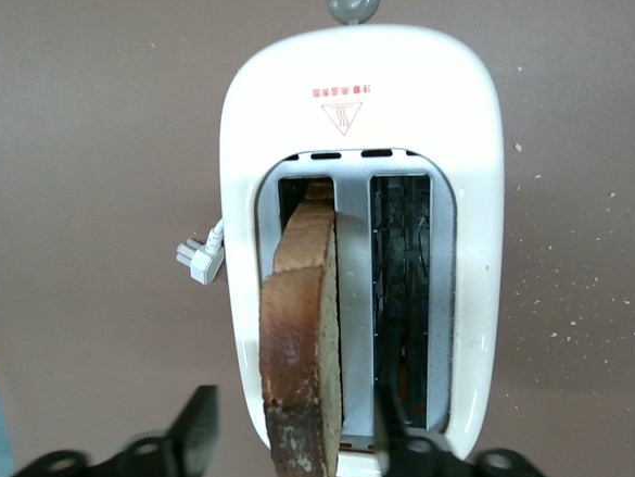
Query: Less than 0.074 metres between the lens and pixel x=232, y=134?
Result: no
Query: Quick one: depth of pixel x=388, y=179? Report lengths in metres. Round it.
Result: 0.19 metres
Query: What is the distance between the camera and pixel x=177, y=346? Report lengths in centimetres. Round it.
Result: 41 centimetres
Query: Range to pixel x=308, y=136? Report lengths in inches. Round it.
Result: 7 inches
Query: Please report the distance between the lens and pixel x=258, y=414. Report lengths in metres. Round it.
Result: 0.22 metres
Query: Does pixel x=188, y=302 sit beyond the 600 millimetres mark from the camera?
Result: no
